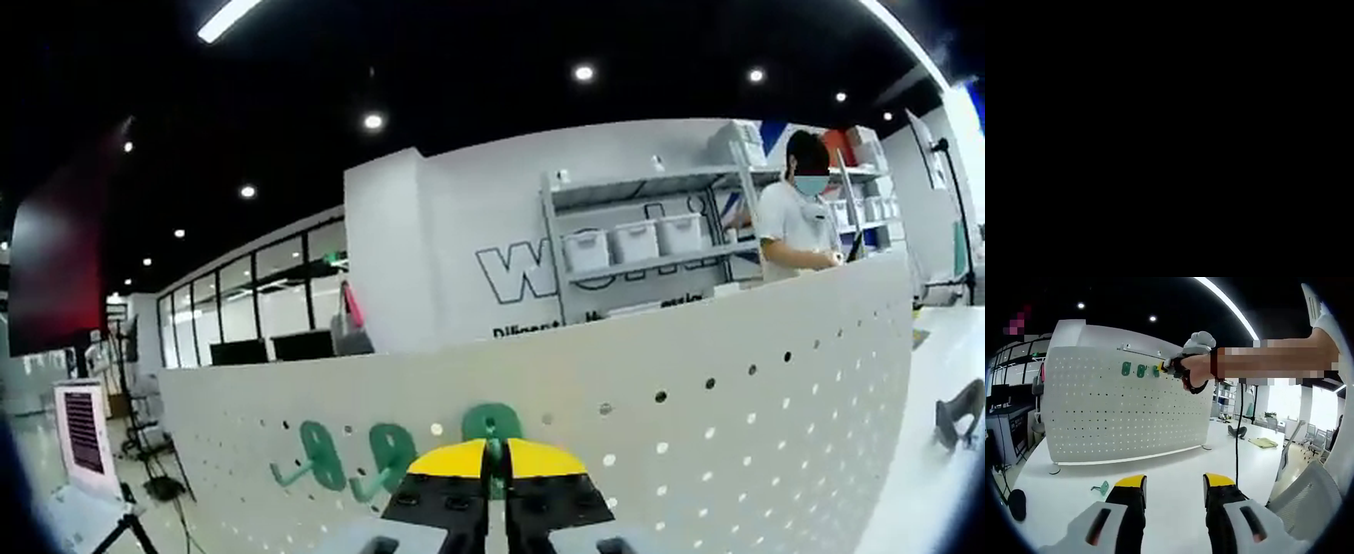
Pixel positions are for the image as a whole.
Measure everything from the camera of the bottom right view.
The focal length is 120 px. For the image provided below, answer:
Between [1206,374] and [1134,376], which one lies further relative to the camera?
[1134,376]

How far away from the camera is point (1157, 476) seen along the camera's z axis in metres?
0.352

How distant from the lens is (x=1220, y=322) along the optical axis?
2089mm

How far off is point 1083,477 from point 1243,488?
1.601 ft

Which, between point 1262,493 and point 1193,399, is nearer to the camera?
point 1262,493

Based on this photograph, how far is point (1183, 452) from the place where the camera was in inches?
21.66

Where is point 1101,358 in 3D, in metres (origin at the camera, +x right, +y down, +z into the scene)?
(-0.211, -0.179, 0.285)

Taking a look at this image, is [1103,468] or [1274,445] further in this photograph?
[1274,445]

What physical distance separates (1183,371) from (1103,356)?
9.51 inches

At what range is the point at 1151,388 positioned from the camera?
406 mm

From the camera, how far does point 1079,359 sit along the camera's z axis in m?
0.246

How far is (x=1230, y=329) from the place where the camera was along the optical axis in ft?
7.398

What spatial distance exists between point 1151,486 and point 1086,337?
3.019m

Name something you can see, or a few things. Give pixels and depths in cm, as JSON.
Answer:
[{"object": "spare hook", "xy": [1102, 488], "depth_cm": 21.9}, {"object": "pegboard", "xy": [1112, 409], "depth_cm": 34.5}, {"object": "table", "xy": [1176, 468], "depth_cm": 40.8}]

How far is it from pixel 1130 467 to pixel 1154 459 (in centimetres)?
10.8

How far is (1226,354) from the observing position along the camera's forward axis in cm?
17.5

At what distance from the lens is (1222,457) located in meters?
0.520

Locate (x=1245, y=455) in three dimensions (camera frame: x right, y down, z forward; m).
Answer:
(0.393, 0.196, 0.551)
